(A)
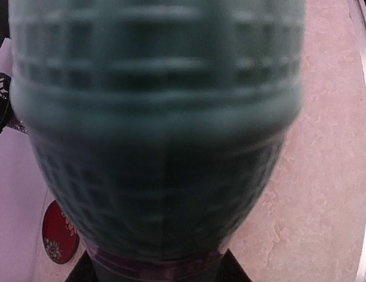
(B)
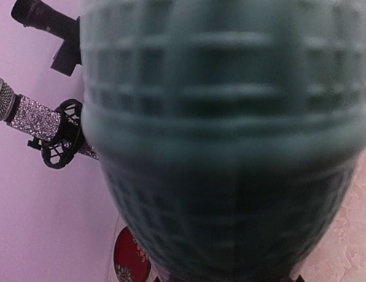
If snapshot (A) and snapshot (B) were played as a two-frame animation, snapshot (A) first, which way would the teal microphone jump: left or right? right
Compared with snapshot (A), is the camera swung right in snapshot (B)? no
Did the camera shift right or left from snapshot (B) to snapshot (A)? right
